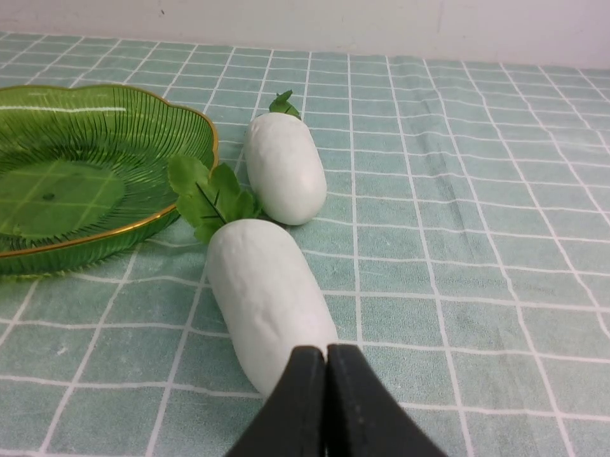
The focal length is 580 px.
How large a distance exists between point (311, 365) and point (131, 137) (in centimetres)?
42.3

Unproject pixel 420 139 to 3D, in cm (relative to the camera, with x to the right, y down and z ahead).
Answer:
(10.8, -8.3, 54.1)

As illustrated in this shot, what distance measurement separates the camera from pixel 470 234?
1.341 ft

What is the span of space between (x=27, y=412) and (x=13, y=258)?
85 millimetres

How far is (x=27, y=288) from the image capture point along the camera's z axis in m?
0.34

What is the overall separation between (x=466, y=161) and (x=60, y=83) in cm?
42.6

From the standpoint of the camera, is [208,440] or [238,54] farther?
[238,54]

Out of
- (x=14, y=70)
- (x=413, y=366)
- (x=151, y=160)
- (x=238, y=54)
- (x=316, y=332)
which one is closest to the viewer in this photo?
(x=316, y=332)

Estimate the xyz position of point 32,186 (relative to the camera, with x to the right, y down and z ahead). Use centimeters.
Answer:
(-20.4, -3.2, 43.4)

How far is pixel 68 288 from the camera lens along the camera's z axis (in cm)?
34.2

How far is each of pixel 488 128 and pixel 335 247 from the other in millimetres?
265

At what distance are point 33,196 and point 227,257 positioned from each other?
8.09 inches

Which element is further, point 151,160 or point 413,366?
point 151,160

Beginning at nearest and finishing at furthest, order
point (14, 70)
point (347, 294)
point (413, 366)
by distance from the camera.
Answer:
point (413, 366)
point (347, 294)
point (14, 70)

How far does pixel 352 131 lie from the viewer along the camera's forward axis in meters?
0.55

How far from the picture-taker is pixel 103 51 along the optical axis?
71.2 cm

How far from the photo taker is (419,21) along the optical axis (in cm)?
72.7

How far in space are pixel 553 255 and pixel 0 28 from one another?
72.9cm

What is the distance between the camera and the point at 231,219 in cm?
36.7

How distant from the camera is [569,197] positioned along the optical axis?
1.512ft

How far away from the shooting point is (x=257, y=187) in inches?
15.62

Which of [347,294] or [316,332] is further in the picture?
[347,294]

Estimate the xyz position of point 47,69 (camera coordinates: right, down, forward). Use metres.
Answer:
(-0.287, -0.178, 0.652)
